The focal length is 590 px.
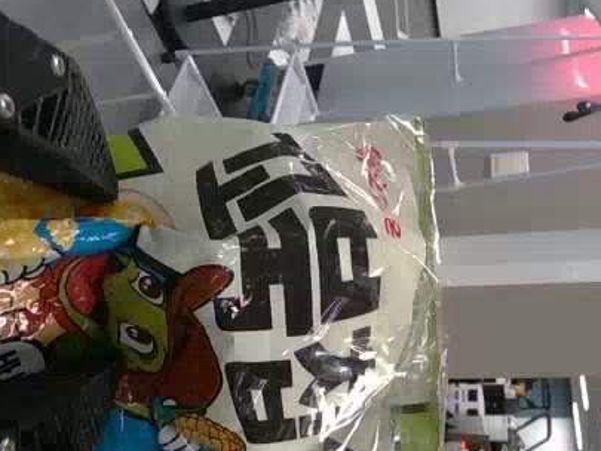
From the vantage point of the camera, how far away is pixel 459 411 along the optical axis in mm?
7220

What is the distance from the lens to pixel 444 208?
5.832 ft

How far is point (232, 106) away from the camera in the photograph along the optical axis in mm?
2656

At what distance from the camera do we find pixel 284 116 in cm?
194.2

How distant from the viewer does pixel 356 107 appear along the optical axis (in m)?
2.334
